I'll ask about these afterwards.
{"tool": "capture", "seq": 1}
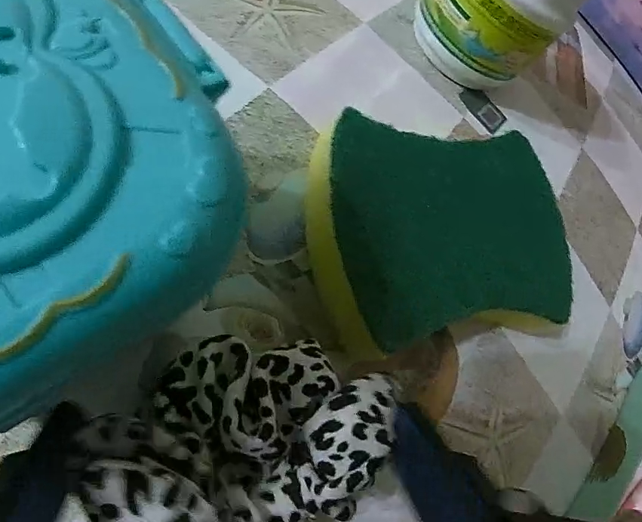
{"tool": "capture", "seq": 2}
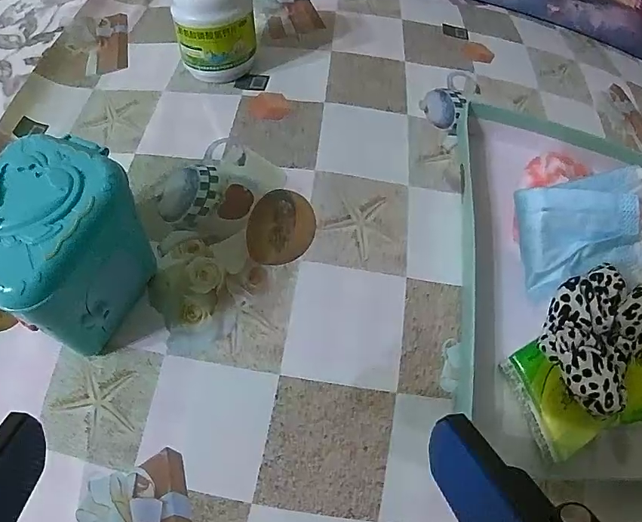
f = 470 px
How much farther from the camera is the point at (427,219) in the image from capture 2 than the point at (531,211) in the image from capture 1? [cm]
12.5 cm
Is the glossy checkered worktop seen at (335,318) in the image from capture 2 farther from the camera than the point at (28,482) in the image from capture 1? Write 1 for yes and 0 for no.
1
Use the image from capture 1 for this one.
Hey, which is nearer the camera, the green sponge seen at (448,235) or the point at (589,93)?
the green sponge seen at (448,235)
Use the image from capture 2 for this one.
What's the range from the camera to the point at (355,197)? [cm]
roughly 28.5 cm
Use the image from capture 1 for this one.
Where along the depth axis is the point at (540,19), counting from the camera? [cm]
roughly 15.2 cm
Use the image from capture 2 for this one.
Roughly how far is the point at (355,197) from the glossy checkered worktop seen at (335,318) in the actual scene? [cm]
roughly 8.1 cm
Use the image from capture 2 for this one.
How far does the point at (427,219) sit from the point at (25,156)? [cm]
roughly 22.7 cm
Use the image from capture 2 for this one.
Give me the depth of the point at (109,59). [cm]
roughly 34.2 cm
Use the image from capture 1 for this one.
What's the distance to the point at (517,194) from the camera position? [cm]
roughly 15.7 cm
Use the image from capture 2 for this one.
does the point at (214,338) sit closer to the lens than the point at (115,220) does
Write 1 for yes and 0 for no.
0
